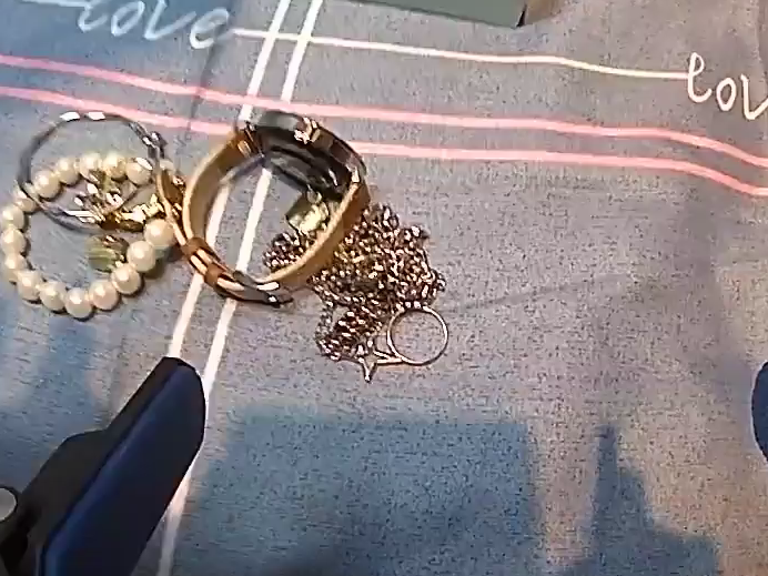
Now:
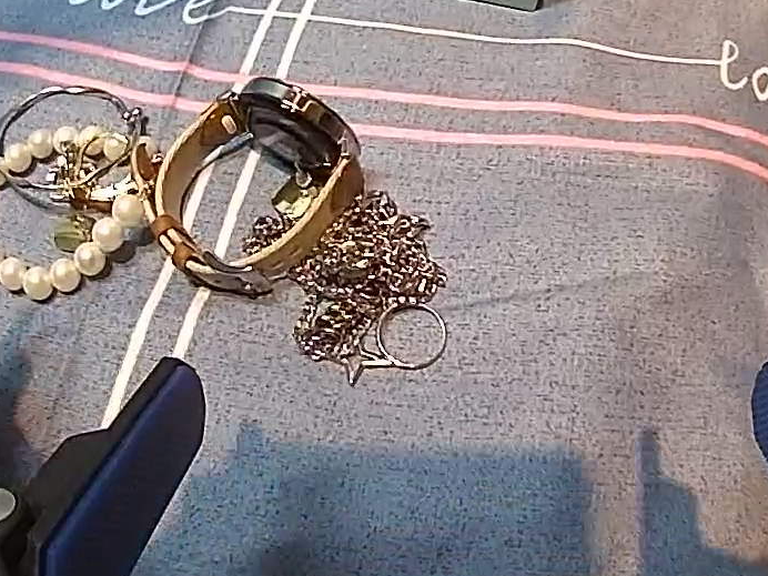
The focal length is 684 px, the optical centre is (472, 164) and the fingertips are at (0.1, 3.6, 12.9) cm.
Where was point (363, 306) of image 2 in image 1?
[374, 312]
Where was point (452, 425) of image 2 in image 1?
[456, 413]
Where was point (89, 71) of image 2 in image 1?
[105, 96]
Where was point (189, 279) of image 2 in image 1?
[217, 292]
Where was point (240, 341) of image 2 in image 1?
[267, 346]
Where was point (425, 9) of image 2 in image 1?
[416, 29]
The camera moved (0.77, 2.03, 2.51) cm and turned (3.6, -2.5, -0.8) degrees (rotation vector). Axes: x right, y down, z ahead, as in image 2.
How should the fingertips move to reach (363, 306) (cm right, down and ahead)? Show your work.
Match in image 1: (374, 312)
Lens distortion: small
With the camera's turn undone = (374, 312) rotated by (-3.6, 2.5, 0.8) degrees = (401, 356)
Parallax in y = 356 − 306 = 50 px
Pixels from centre = 356 − 164 = 192 px
Depth = (focal length × move down − pixels from centre × move ahead) ÷ parallax = (684 × 2.03 − 192 × 2.51) ÷ 50 = (1388.52 − 481.92) ÷ 50 = 906.6 ÷ 50 = 18.1 cm
Right of the camera ≈ -3.0 cm
Down from the camera ≈ 3.9 cm
From the fingertips = (right, down, depth) − fingertips = (-3.0, 3.9, 18.1) − (0.1, 3.6, 12.9) = (-3.1, 0.3, 5.2) cm
Would closing now pinch that exact spot? no
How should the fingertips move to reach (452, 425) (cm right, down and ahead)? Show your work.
Match in image 1: (456, 413)
Lens distortion: small
With the camera's turn undone = (456, 413) rotated by (-3.6, 2.5, 0.8) degrees = (482, 463)
Parallax in y = 463 − 425 = 38 px
Pixels from centre = 463 − 164 = 299 px
Depth = (focal length × move down − pixels from centre × move ahead) ÷ parallax = (684 × 2.03 − 299 × 2.51) ÷ 38 = (1388.52 − 750.49) ÷ 38 = 638.03 ÷ 38 = 16.8 cm
Right of the camera ≈ -0.5 cm
Down from the camera ≈ 6.8 cm
From the fingertips = (right, down, depth) − fingertips = (-0.5, 6.8, 16.8) − (0.1, 3.6, 12.9) = (-0.6, 3.2, 3.9) cm
Would closing now pinch that exact spot? no
